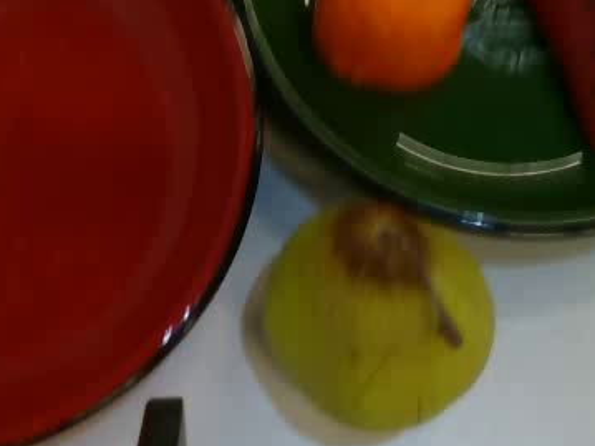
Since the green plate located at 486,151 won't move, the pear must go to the right in the image to meet it.
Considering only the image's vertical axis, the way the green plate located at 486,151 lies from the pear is up.
